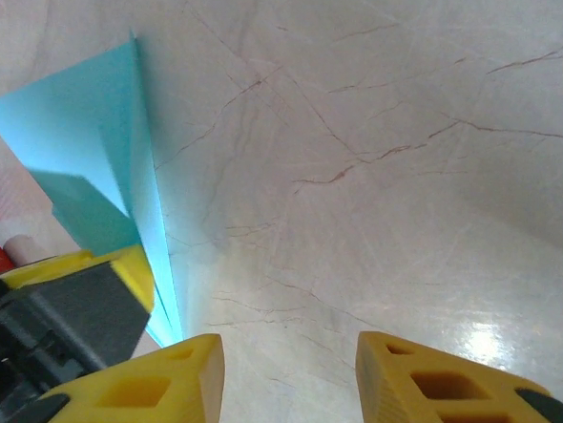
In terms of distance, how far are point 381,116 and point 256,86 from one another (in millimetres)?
59

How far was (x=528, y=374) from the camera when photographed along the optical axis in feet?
0.386

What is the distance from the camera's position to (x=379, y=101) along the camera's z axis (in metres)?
0.128

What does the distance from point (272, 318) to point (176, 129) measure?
11.2 centimetres

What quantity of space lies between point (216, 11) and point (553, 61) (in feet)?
0.429

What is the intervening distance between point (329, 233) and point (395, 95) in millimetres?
59

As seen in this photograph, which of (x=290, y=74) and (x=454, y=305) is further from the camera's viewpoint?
(x=290, y=74)

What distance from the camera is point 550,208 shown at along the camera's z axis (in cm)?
10.4

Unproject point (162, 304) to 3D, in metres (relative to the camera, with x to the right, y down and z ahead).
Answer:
(-0.075, 0.058, 0.236)

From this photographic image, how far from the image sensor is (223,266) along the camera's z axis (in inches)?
8.04

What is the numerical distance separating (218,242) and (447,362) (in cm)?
14.7

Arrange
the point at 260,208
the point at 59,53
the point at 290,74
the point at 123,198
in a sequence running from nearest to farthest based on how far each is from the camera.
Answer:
1. the point at 290,74
2. the point at 260,208
3. the point at 123,198
4. the point at 59,53

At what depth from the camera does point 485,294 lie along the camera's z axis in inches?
4.74

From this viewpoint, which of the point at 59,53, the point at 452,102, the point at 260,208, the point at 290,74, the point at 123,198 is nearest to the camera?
the point at 452,102

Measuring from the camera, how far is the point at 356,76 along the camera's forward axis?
13.1 centimetres

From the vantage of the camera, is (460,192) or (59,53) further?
(59,53)

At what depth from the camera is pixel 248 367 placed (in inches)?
8.35

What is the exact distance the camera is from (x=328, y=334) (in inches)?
6.59

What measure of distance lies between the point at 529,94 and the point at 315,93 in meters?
0.070

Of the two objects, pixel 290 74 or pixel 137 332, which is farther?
pixel 137 332

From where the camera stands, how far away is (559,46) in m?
0.094

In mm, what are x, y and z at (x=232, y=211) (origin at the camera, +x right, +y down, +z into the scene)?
(-25, 0, 189)

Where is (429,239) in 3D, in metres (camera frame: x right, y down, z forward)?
(0.051, 0.009, 0.128)
